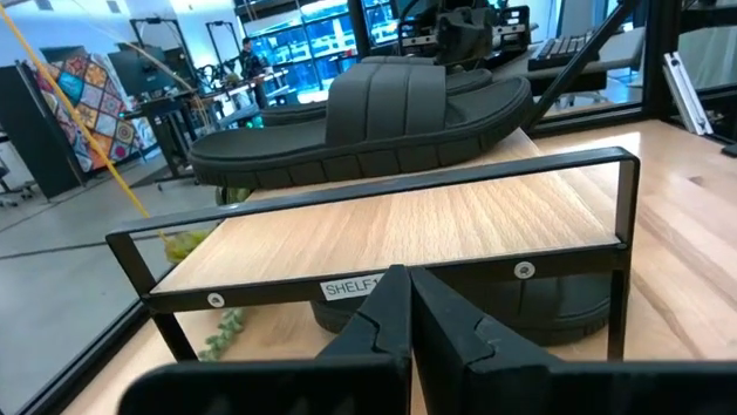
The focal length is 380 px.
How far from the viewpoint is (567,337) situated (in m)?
0.275

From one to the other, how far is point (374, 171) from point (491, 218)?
0.096m

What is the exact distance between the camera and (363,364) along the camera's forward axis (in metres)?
0.035

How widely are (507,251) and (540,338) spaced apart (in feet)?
0.569

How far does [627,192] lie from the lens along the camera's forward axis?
0.125m

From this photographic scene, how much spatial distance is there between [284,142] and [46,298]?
2.987 metres

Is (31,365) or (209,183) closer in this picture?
(209,183)

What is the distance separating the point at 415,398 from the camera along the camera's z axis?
262 mm

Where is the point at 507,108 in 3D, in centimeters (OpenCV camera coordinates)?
(8.9, -6.3, 24.0)

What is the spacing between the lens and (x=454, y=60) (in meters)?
0.519

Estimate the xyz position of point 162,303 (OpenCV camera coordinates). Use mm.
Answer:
(-97, 45, 178)

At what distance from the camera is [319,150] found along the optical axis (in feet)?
0.817

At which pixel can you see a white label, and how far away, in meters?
(353,286), 0.161 meters

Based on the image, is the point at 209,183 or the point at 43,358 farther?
the point at 43,358

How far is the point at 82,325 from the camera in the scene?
6.677ft

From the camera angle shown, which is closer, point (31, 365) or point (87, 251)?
point (31, 365)

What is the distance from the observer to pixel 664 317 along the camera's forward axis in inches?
10.85

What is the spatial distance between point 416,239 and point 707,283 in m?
0.282
